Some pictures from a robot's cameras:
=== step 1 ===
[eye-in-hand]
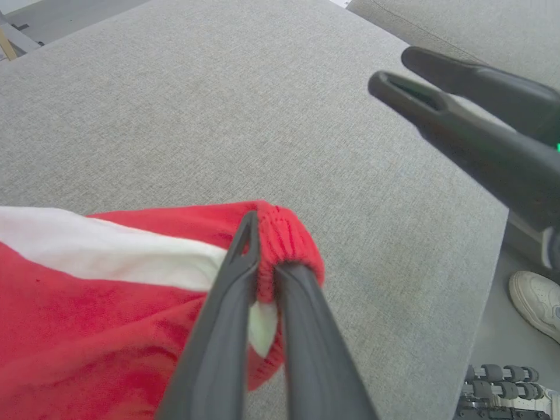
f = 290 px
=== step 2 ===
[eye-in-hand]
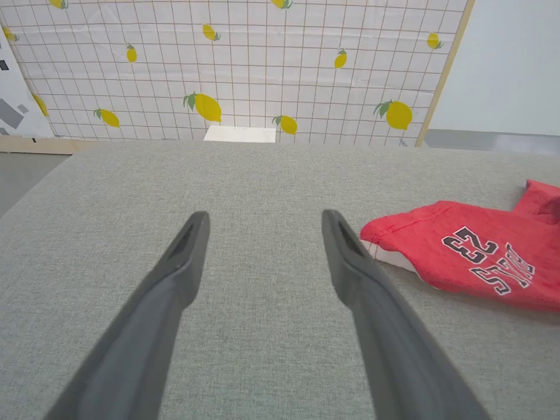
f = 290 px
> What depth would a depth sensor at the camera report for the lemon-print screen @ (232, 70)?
786 mm
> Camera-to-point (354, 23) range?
714 mm
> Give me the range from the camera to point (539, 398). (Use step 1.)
364 mm
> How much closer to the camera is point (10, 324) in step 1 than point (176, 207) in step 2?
165 mm
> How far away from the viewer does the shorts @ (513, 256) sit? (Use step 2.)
231 mm
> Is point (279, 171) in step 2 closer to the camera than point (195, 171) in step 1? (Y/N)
N
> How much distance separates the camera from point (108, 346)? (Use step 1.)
120 mm
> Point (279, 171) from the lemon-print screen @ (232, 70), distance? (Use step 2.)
576 mm
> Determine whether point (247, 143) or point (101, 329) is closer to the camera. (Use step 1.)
point (101, 329)
